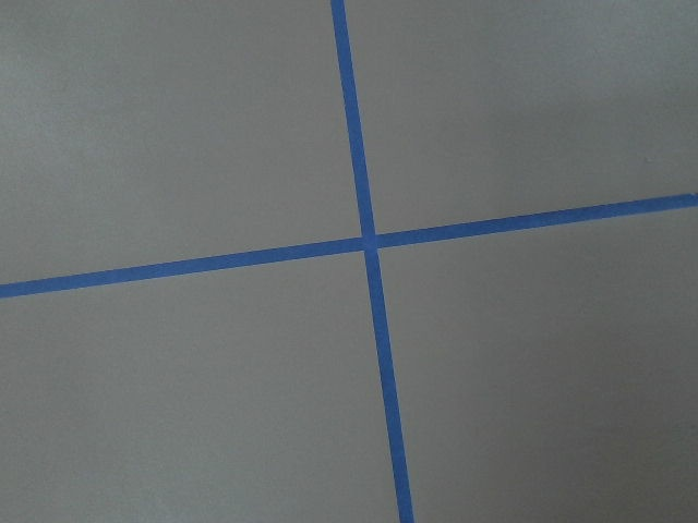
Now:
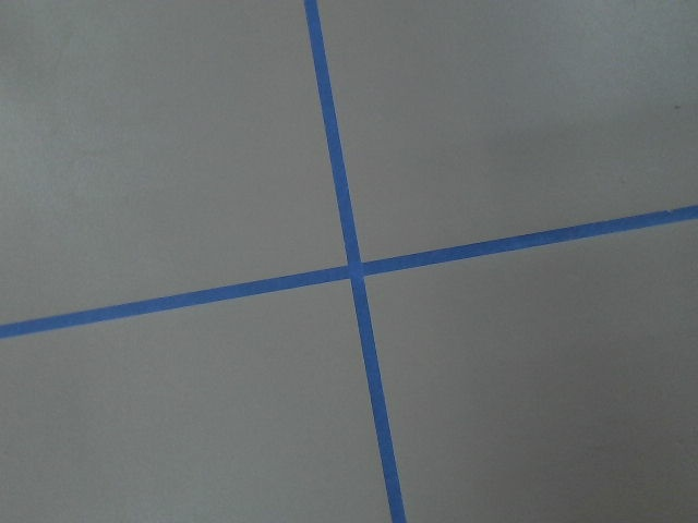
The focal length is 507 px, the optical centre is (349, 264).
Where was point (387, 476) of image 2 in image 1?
[394, 451]
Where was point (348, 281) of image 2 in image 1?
[362, 253]
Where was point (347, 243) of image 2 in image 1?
[362, 214]
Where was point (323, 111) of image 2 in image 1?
[342, 77]
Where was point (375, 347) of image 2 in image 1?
[387, 320]
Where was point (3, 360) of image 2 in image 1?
[6, 320]
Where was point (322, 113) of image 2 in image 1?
[340, 80]
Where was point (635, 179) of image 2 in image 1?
[658, 160]
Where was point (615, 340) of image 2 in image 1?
[630, 322]
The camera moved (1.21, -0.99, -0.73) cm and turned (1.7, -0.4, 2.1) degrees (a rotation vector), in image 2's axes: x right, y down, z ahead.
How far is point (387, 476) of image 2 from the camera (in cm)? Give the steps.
Match in image 1: (394, 451)
Lens distortion: small
Corrected for the turn = (394, 451) rotated by (-1.7, 0.4, -2.1) degrees = (405, 467)
Shift in x = 405 - 387 = 18 px
Pixels from centre = 405 - 349 = 56 px
Depth = (focal length * move right - pixels from centre * move ahead) / shift = (507 * 1.21 - 56 * (-0.73)) / 18 = (613.47 - (-40.88)) / 18 = 654.35 / 18 = 36.4 cm
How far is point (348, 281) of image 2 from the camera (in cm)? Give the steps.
Match in image 1: (362, 253)
Lens distortion: small
Corrected for the turn = (362, 253) rotated by (-1.7, 0.4, -2.1) degrees = (365, 268)
Shift in x = 365 - 348 = 17 px
Pixels from centre = 365 - 349 = 16 px
Depth = (focal length * move right - pixels from centre * move ahead) / shift = (507 * 1.21 - 16 * (-0.73)) / 17 = (613.47 - (-11.68)) / 17 = 625.15 / 17 = 36.8 cm
